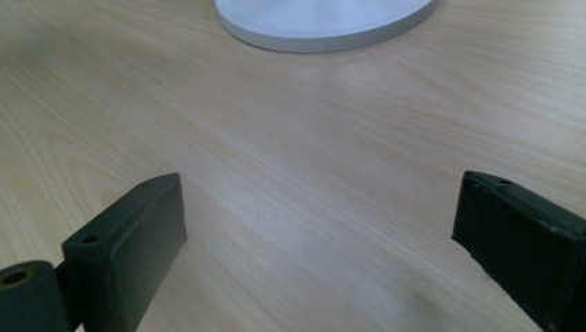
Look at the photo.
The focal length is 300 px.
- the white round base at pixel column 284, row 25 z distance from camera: 231 millimeters.
